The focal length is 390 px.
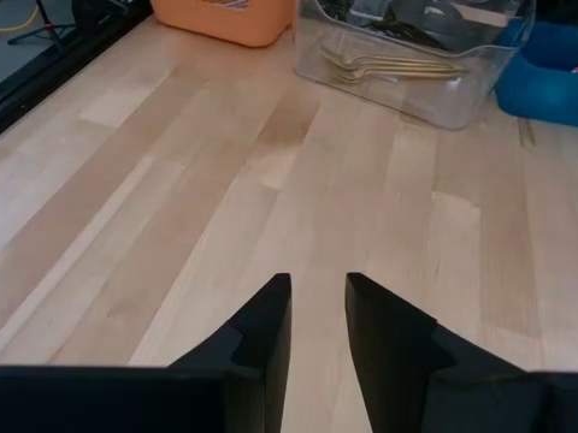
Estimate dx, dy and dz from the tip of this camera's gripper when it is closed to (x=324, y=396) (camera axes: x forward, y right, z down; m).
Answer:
(0.149, 0.016, 0.100)

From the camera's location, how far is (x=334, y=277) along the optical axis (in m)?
0.318

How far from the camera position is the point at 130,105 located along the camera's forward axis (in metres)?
0.431

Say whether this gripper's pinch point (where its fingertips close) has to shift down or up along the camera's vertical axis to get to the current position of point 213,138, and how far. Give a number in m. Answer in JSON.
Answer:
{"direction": "up", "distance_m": 0.102}

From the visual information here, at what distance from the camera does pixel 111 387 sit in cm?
3.4

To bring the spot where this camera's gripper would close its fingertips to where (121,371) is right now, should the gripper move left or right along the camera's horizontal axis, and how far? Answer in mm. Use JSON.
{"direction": "left", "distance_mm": 23}

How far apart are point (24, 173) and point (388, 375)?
0.391 m

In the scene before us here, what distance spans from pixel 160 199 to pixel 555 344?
1.128ft

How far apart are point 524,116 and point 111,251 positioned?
488mm

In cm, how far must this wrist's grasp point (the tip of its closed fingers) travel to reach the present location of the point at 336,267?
21.8

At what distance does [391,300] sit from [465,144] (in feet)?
1.337

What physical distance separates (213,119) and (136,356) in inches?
10.32

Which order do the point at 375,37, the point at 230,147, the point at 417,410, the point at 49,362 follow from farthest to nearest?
the point at 375,37, the point at 230,147, the point at 49,362, the point at 417,410

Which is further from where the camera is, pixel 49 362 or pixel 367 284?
pixel 49 362

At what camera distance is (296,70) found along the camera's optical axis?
498 millimetres

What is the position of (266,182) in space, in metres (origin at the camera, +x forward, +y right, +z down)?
(0.377, -0.022, -0.033)

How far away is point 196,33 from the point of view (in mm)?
543

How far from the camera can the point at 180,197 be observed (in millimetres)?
353

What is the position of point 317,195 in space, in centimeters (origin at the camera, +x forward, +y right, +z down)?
(37.2, 2.6, -2.0)

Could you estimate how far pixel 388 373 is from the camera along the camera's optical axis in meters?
0.074

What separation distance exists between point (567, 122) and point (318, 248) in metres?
0.371

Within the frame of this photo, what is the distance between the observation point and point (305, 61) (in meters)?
0.488

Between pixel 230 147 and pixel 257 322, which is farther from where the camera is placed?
pixel 230 147

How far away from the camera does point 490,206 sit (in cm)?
38.5

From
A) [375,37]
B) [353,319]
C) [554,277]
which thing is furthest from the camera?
[375,37]

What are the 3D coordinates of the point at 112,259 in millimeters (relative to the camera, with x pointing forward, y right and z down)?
(308, -142, 34)

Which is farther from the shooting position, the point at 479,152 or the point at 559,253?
the point at 479,152
